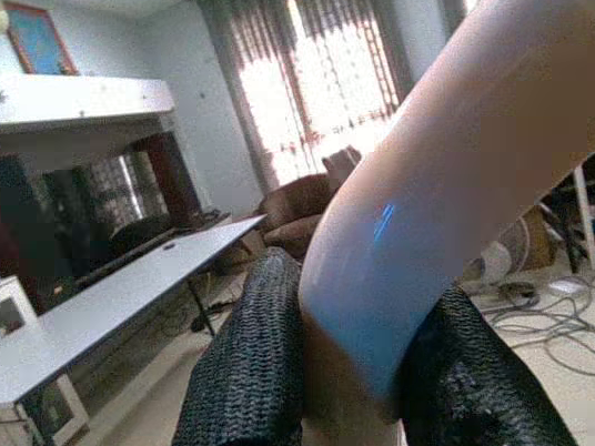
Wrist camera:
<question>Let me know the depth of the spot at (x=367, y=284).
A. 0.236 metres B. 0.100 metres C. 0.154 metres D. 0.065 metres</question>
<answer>D.</answer>
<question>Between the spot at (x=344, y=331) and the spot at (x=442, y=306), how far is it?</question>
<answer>0.015 metres</answer>
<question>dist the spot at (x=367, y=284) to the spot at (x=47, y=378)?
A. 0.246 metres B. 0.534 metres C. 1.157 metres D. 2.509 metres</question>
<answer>C.</answer>
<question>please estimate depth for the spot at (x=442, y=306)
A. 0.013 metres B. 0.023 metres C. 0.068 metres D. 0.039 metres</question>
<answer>C.</answer>
